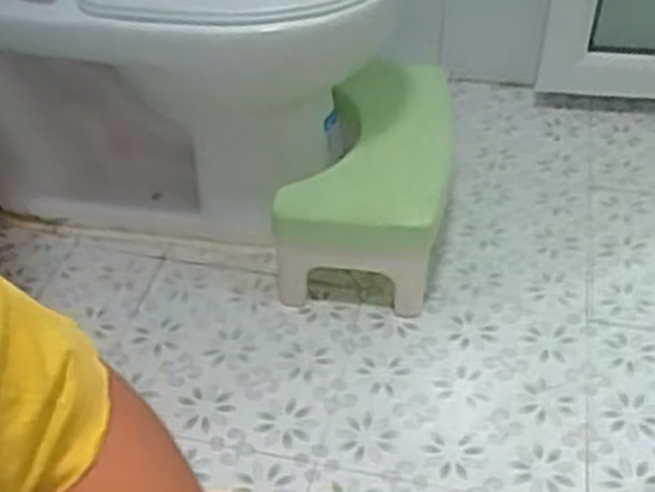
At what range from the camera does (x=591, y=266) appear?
4.234 ft

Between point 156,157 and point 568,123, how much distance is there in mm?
723

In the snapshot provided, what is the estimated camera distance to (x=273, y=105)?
113.7cm

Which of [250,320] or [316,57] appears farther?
[250,320]

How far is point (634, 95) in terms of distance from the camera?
1565 millimetres

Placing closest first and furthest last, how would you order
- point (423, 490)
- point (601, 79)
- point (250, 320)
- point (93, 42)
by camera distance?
point (423, 490) → point (93, 42) → point (250, 320) → point (601, 79)

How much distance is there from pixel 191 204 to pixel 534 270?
1.810 ft

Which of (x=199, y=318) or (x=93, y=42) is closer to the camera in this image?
(x=93, y=42)

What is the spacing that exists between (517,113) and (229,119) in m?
0.63

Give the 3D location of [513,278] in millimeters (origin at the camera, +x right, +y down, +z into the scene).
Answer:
(266, 46, 1288)

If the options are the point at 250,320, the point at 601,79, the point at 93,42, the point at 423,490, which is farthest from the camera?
the point at 601,79

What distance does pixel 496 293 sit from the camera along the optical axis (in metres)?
1.27

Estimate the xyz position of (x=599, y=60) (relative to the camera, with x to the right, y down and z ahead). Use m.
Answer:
(0.457, -0.312, 1.518)

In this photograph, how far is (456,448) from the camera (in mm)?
1059

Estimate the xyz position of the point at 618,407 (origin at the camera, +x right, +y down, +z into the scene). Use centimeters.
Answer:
(35.6, 19.7, 110.5)

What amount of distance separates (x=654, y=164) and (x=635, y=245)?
0.23 meters

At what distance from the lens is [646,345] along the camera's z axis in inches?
46.69

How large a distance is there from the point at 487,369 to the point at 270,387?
0.28 m

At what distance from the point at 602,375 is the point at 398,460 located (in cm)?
29.3

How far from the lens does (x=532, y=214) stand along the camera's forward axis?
4.558 ft

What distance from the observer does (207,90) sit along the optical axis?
118.1 centimetres

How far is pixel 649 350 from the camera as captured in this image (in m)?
1.18

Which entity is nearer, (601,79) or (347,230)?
(347,230)
